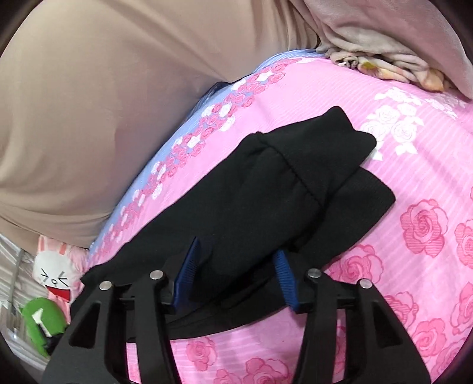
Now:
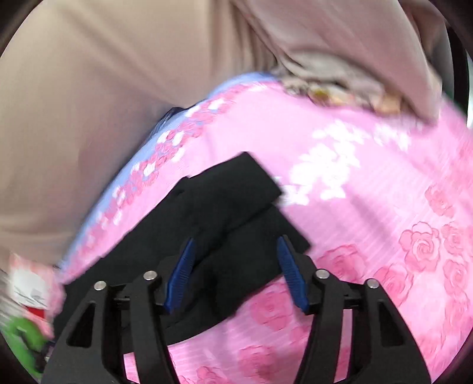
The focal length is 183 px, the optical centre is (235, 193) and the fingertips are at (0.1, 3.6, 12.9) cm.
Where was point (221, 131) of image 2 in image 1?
[275, 98]
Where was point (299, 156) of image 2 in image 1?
[365, 115]
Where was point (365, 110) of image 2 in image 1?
[413, 84]
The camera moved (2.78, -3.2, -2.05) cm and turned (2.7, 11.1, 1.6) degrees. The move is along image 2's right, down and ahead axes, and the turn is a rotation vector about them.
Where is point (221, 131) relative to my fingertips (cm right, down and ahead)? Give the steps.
Match in image 1: (275, 98)
Lens distortion: too large to triangulate
Depth ≈ 26.0 cm
Right of the camera ≈ -2.0 cm
Down from the camera ≈ -9.2 cm
From the fingertips = (right, down, depth) − fingertips = (-2.0, -9.2, 26.0) − (0.1, 3.6, 12.9) = (-2.1, -12.8, 13.1) cm
Would closing now pinch that exact spot? no
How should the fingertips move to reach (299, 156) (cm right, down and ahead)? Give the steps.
Match in image 1: (365, 115)
Lens distortion: too large to triangulate
Depth ≈ 16.8 cm
Right of the camera ≈ 6.2 cm
Down from the camera ≈ -3.7 cm
From the fingertips = (right, down, depth) − fingertips = (6.2, -3.7, 16.8) − (0.1, 3.6, 12.9) = (6.1, -7.3, 3.9) cm
Would closing now pinch that exact spot? no
